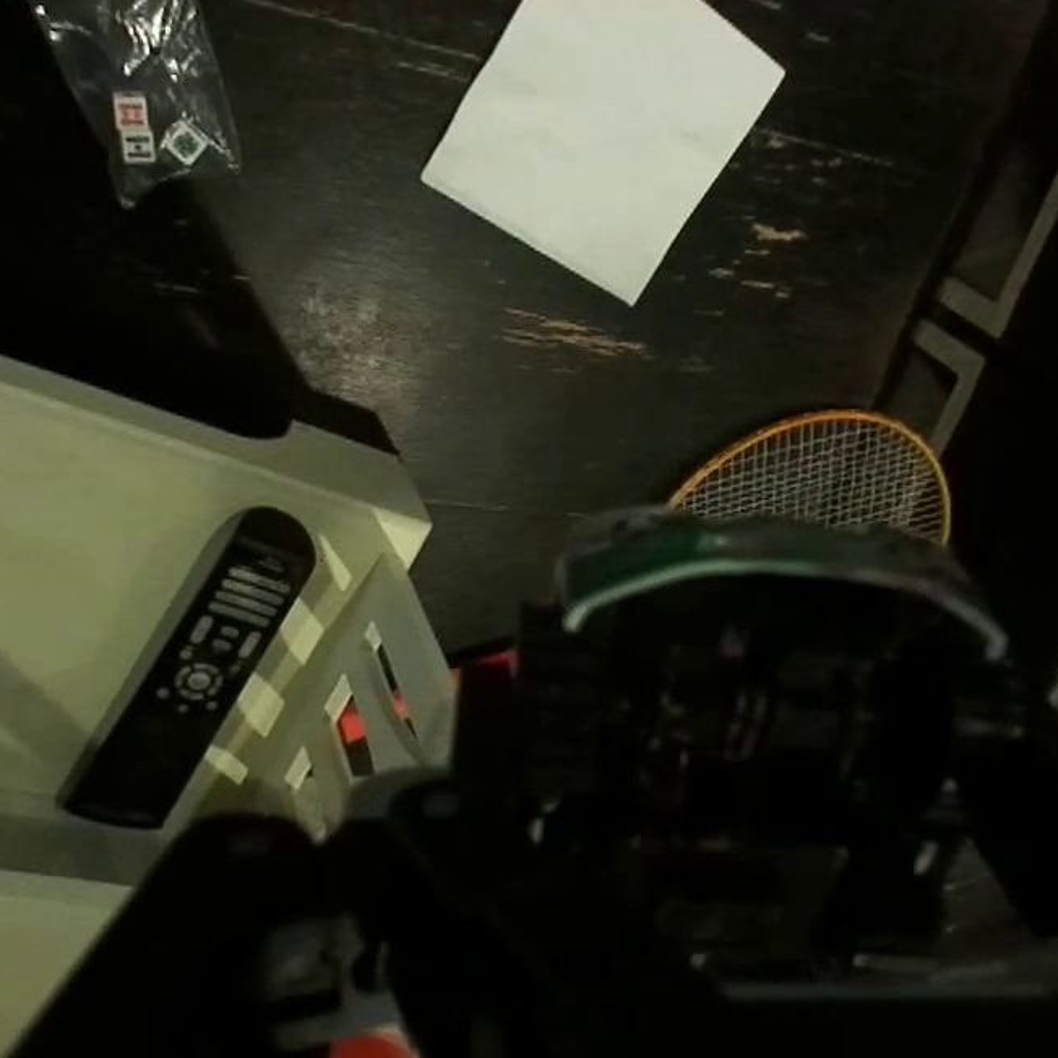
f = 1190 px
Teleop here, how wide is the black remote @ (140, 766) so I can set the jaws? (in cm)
about 5.4 cm

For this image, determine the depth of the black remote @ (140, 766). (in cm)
about 73.7 cm

